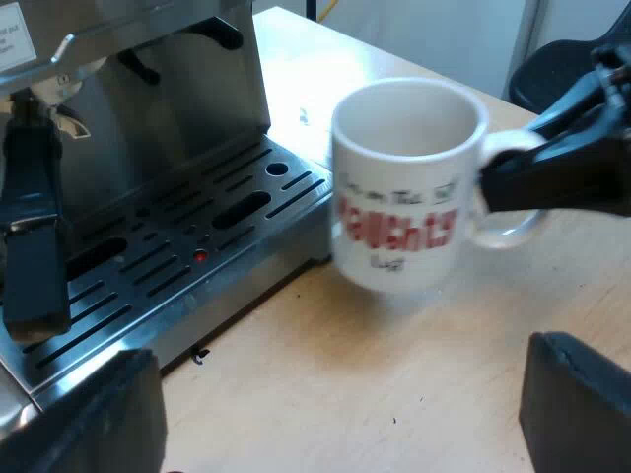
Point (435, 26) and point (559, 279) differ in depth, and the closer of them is point (559, 279).
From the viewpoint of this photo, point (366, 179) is 29.8 centimeters away.
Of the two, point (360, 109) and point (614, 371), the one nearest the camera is point (614, 371).
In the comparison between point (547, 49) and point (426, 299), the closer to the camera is point (426, 299).
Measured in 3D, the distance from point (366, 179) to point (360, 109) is 5.6 centimeters.
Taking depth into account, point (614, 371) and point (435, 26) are 147.0 centimeters apart.
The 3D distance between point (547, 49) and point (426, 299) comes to 89.6 centimeters.
